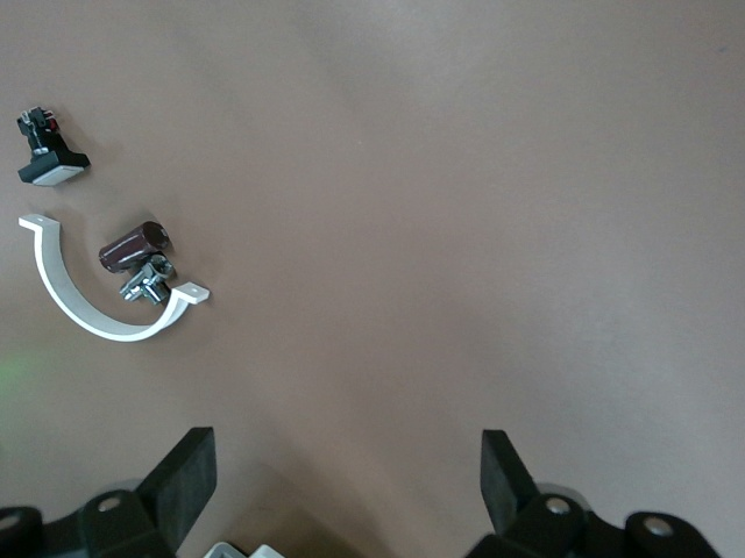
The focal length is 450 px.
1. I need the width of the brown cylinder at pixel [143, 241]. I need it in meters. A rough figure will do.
0.03
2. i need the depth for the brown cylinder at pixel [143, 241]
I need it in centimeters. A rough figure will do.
41
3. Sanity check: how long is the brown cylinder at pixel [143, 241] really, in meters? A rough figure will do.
0.07
